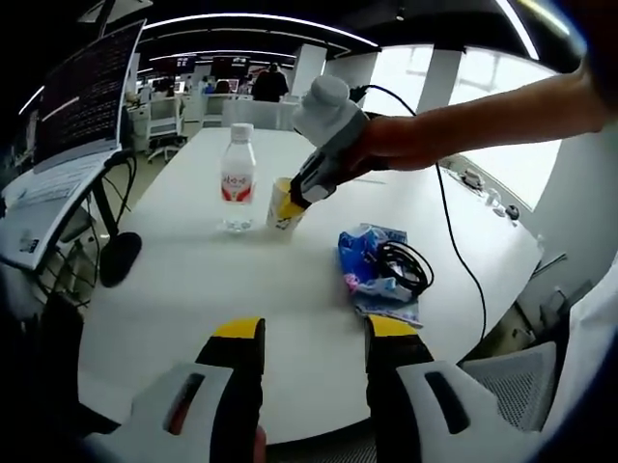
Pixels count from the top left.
distance from camera to the blue packet near column 362, row 253 (inches) = 13
nearer of the white table near column 194, row 299 and the yellowish paper cup near column 275, row 206 = white table
camera-nearest of point column 466, row 138 and point column 263, row 138 = point column 466, row 138
point column 406, row 134 distance to camera (inches) = 7
measured depth of point column 391, row 285 (inches) = 10
nearer item, point column 463, row 123 vs point column 395, row 173 = point column 463, row 123
